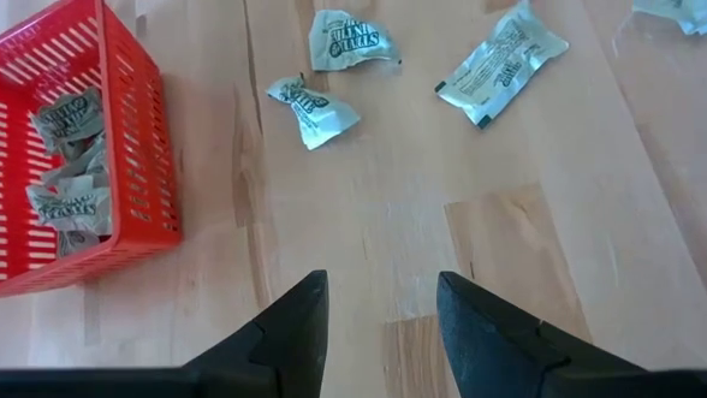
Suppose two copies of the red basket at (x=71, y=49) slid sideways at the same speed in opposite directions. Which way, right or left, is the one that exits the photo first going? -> left
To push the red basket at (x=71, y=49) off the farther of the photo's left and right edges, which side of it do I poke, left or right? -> left
